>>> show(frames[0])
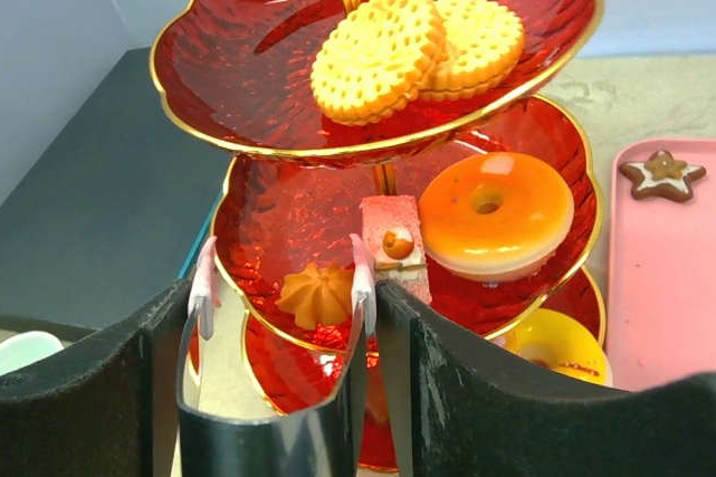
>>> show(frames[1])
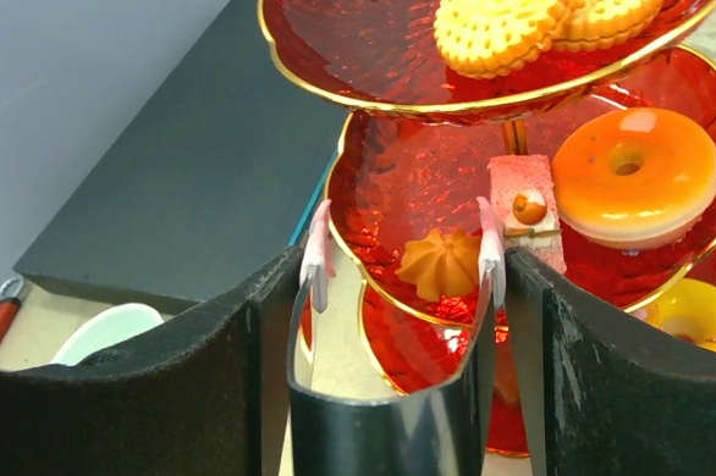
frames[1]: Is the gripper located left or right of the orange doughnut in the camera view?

Left

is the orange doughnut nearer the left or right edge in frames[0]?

Right

